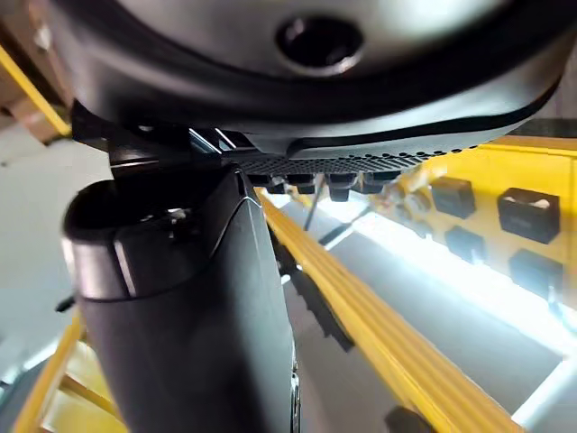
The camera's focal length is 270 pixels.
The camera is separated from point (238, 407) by 6.3 cm.
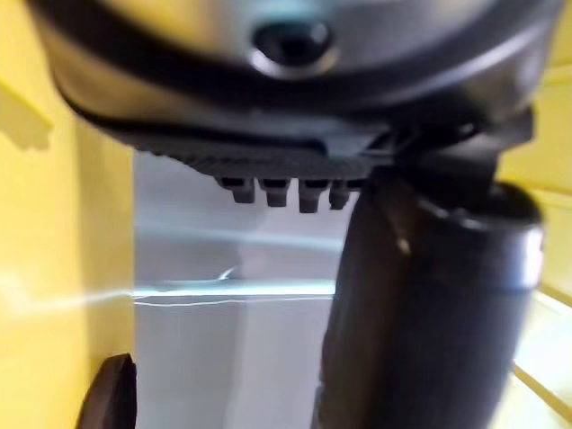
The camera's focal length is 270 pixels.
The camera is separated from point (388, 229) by 5.2 cm.
